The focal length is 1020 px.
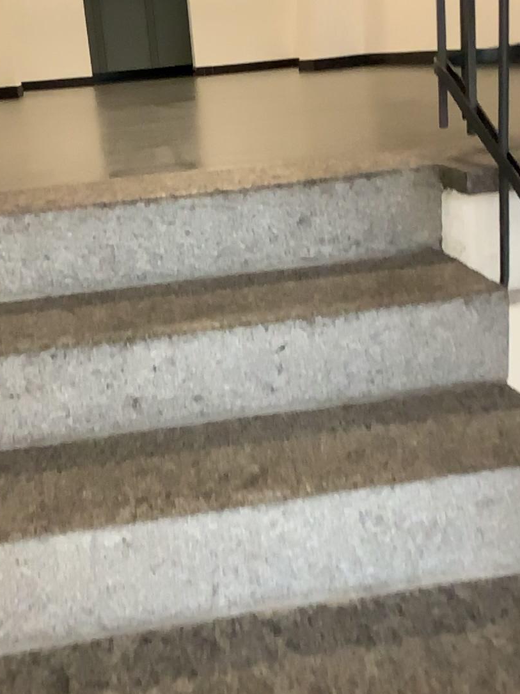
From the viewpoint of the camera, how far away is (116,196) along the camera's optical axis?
6.00 ft

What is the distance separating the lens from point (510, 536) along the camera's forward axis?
1412mm

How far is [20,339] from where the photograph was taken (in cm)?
157

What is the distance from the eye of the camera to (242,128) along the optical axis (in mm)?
3104

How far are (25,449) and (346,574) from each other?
1.75ft

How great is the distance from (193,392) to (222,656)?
1.46 ft

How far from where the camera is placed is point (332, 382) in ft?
5.30

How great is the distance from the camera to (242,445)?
59.4 inches

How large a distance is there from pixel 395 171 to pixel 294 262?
0.89 ft

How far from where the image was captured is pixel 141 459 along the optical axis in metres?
1.49

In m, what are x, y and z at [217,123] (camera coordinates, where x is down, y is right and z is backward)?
(-0.67, -0.13, -3.05)

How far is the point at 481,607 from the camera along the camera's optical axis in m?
1.34

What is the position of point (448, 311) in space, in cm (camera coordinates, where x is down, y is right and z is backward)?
(-6, 30, -162)

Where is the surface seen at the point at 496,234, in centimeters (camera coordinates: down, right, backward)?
(-20, 43, -186)

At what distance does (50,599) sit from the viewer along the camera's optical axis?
51.5 inches
